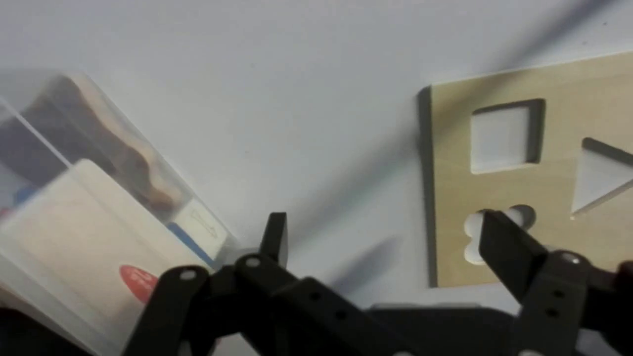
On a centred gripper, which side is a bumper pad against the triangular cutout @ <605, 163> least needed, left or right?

left

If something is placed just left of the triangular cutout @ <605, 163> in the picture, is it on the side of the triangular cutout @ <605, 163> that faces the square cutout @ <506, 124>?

yes

